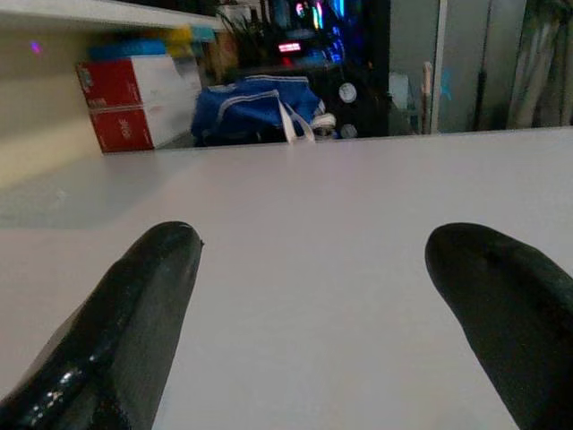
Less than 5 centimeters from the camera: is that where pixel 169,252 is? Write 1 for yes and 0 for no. 0
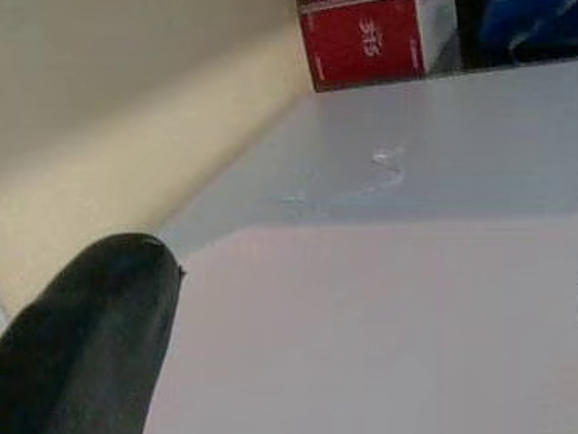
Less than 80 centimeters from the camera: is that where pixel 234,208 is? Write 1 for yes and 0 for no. 1
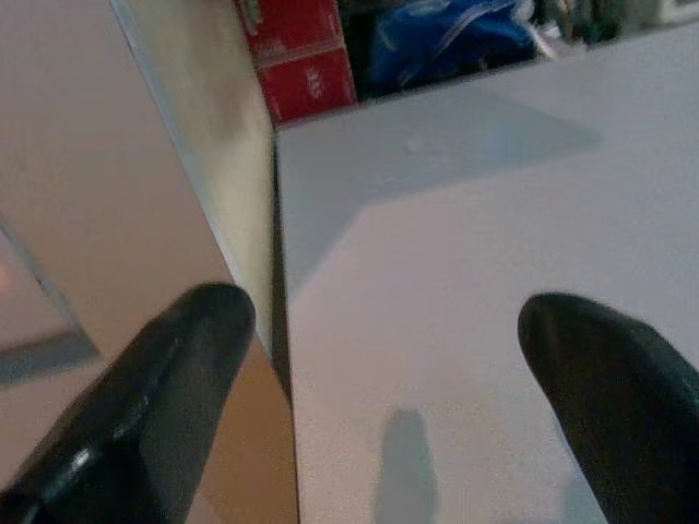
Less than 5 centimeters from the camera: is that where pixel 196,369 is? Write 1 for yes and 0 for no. 0
